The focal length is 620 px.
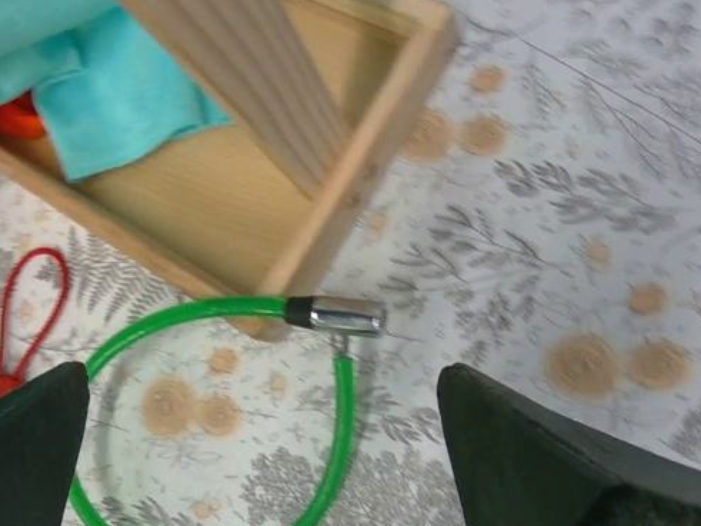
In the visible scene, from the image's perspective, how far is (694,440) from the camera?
0.370 metres

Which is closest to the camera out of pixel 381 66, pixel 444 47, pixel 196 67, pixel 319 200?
pixel 196 67

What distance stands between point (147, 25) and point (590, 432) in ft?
0.606

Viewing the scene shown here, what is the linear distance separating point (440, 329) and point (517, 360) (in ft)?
0.165

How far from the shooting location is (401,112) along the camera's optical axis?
405 mm

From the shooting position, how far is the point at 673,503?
0.227 feet

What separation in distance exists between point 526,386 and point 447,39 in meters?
0.224

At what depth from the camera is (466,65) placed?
440 mm

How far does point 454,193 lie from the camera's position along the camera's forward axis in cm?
42.5

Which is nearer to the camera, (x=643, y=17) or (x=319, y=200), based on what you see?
(x=319, y=200)

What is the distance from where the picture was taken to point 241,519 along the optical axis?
0.412 m

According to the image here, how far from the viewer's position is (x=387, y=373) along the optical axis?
41.1 centimetres

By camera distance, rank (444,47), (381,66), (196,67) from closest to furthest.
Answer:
(196,67), (444,47), (381,66)

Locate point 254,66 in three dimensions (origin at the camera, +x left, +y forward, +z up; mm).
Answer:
(41, 262, 82)

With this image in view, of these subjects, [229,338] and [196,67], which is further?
[229,338]

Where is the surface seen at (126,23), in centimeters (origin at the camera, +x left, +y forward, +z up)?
(16.8, 45.4, 18.0)

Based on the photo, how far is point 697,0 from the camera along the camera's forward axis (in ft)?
1.370

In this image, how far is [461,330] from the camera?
407 mm

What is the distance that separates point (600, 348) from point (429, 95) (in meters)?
0.195

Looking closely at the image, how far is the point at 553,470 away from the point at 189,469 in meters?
0.381

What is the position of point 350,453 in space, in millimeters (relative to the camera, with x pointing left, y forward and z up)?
(1, 406, -126)

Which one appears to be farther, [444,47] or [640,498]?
[444,47]

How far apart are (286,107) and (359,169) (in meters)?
0.095
